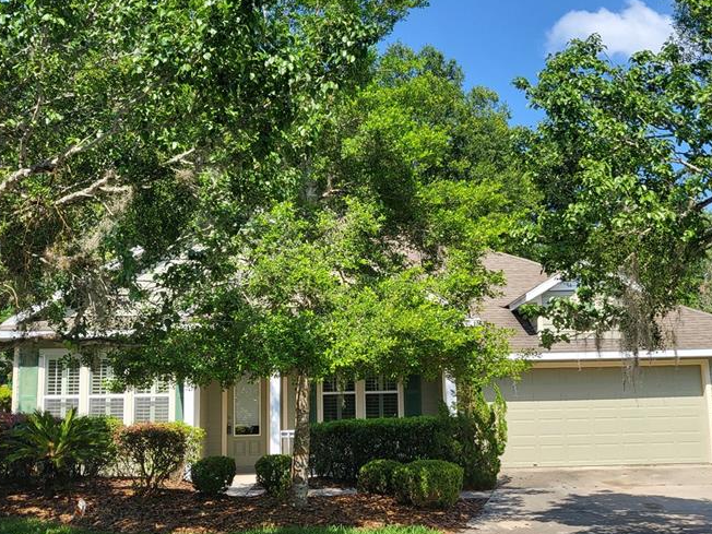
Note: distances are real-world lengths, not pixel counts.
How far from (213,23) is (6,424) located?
9.98 m

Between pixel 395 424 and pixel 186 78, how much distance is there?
9.61 metres

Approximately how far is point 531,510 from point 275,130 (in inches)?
307

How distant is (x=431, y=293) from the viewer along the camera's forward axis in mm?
11869

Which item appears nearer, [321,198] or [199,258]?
[199,258]

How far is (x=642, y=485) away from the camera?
14873mm

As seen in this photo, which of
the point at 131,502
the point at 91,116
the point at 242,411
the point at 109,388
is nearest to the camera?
the point at 91,116

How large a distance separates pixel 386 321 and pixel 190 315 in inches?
104

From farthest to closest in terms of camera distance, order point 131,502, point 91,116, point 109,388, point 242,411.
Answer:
point 242,411 → point 131,502 → point 109,388 → point 91,116

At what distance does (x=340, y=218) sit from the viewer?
13.2m

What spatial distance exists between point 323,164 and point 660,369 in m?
9.59

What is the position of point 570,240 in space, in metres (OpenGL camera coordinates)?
(2.78, 0.34, -10.21)

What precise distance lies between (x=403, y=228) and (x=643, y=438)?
320 inches

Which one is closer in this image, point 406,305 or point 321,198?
point 406,305

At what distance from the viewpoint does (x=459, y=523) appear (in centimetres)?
1129

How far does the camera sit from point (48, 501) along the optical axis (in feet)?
41.8

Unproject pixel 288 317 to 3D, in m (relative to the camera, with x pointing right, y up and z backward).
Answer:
(-0.90, -0.68, -10.51)

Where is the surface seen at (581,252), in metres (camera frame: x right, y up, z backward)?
(2.92, 0.18, -10.18)

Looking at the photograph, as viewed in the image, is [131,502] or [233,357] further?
[131,502]

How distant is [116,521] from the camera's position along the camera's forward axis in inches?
447

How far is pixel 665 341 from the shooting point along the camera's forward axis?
1500cm

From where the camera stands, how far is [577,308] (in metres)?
10.7

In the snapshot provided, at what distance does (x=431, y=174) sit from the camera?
19.3 metres
